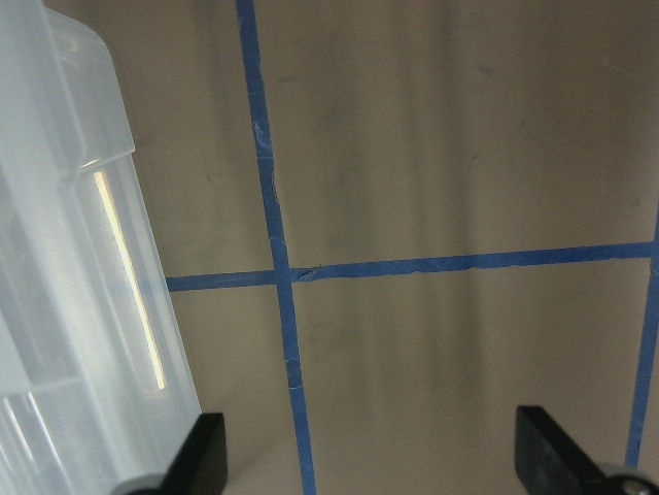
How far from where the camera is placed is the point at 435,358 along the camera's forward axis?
1.072 feet

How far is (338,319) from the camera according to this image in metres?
0.320

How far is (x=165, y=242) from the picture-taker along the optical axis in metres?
0.307

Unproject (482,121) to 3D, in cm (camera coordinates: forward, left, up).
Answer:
(27.7, -8.7, 7.3)

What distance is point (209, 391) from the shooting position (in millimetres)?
341

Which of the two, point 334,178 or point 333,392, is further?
point 333,392

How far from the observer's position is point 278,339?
12.85 inches

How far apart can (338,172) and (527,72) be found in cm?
12.0

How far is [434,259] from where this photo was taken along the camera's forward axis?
30.4cm

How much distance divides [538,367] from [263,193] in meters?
0.218

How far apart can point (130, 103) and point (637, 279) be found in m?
0.330

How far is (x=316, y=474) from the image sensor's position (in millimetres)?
362

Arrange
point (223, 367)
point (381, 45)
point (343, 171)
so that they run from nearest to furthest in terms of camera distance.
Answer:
point (381, 45), point (343, 171), point (223, 367)

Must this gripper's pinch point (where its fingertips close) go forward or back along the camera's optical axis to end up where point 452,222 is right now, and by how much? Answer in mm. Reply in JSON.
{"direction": "forward", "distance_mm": 136}

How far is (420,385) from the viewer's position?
334 mm

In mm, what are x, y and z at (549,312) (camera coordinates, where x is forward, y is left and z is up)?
(313, -142, -43)

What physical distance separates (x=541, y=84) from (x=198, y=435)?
252 millimetres

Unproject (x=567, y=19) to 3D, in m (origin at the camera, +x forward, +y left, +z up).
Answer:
(0.258, -0.128, 0.124)

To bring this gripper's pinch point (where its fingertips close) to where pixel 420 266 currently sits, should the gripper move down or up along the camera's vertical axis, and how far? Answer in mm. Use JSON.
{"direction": "up", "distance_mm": 45}

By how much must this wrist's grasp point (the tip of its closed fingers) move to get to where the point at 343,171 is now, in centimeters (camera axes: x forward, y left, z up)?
(12.9, 0.5, 10.3)

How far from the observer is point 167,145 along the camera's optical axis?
287mm

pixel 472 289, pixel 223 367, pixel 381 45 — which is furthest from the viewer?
pixel 223 367

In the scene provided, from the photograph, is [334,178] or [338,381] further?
[338,381]

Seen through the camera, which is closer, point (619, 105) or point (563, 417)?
point (619, 105)

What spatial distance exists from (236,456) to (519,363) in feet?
0.709

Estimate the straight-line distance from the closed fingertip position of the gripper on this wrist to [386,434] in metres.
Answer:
0.206

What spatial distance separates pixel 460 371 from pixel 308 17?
244mm
